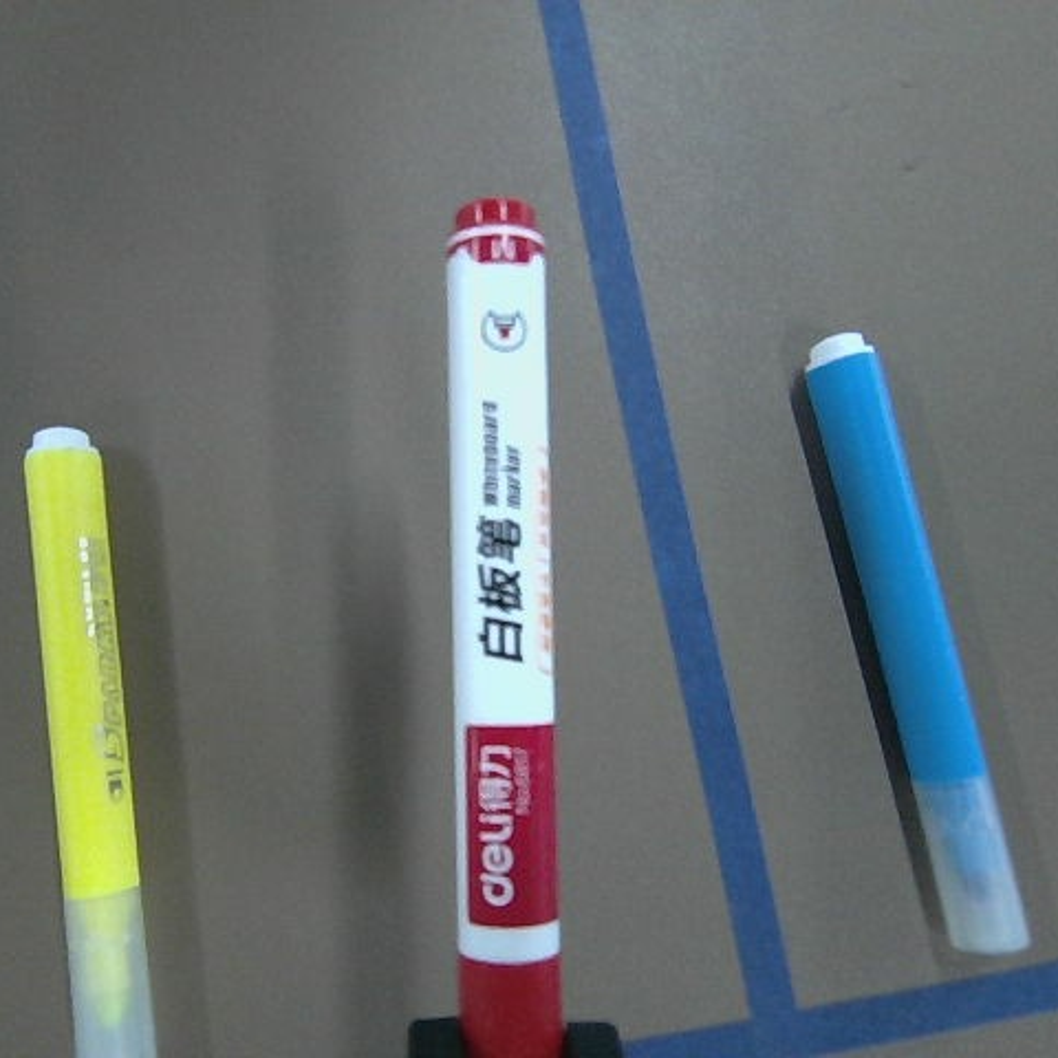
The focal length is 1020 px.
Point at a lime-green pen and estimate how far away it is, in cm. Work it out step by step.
Pixel: (109, 959)
Endpoints: (51, 747), (126, 740)
Apparent size = √((126 − 51)² + (747 − 740)²) = 75 px
Real size ≈ 1.5 cm
Depth = focal length × real size / apparent size = 1020 × 1.5 / 75 = 20.4 cm
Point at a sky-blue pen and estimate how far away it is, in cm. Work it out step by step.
Pixel: (931, 699)
Endpoints: (836, 335), (994, 954)
Apparent size = √((994 − 836)² + (954 − 335)²) = 639 px
Real size ≈ 13.2 cm
Depth = focal length × real size / apparent size = 1020 × 13.2 / 639 = 21.1 cm
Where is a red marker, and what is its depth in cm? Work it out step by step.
Pixel: (499, 479)
Endpoints: (455, 629), (552, 627)
Apparent size = √((552 − 455)² + (629 − 627)²) = 97 px
Real size ≈ 1.4 cm
Depth = focal length × real size / apparent size = 1020 × 1.4 / 97 = 14.7 cm
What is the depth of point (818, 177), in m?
0.240
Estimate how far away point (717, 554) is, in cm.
22.8
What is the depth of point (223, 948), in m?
0.214
